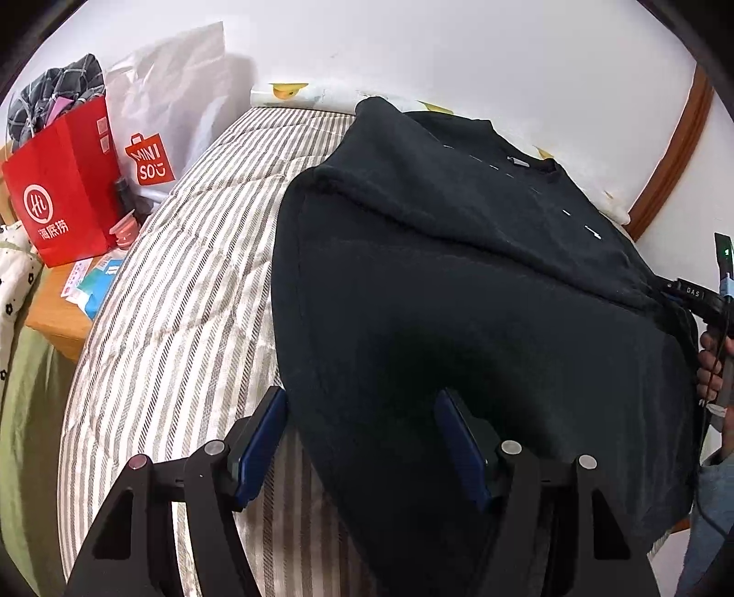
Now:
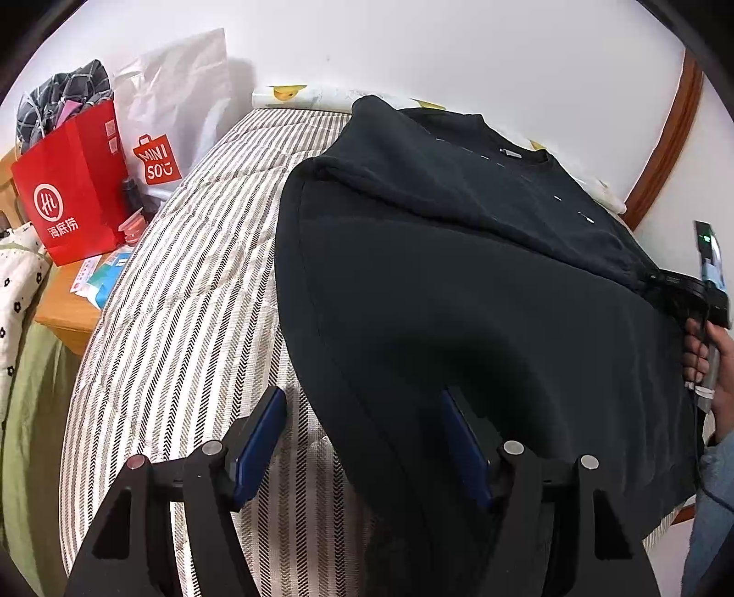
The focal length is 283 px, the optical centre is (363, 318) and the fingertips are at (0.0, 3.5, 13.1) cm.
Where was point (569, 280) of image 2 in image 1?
[583, 310]
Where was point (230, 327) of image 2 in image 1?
[223, 370]
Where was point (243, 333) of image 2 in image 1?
[238, 379]
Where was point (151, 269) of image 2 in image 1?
[138, 292]
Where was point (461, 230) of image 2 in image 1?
[471, 253]
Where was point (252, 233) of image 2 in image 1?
[246, 256]
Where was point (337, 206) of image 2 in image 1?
[340, 225]
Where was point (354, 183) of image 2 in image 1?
[358, 198]
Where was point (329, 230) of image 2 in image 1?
[333, 257]
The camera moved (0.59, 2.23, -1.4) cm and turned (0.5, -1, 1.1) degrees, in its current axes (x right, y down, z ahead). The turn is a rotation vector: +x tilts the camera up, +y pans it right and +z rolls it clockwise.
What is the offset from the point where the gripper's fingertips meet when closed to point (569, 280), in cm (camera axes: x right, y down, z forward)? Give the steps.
Match in image 1: (583, 310)
Lens distortion: too large to triangulate
Depth by eye: about 17.8 cm
Right of the camera: about 16.1 cm
Down from the camera: about -3.0 cm
From the fingertips = (right, down, depth) - fingertips = (16.1, -3.0, 17.8) - (0.0, 3.5, 13.1) = (16.1, -6.5, 4.7) cm
Between the fingers? no
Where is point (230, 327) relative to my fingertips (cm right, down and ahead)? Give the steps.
Match in image 1: (223, 370)
Lens distortion: too large to triangulate
Depth by eye: about 13.6 cm
Right of the camera: about -6.9 cm
Down from the camera: about 0.4 cm
From the fingertips = (right, down, depth) - fingertips = (-6.9, 0.4, 13.6) - (0.0, 3.5, 13.1) = (-6.9, -3.1, 0.5) cm
Between the fingers? no
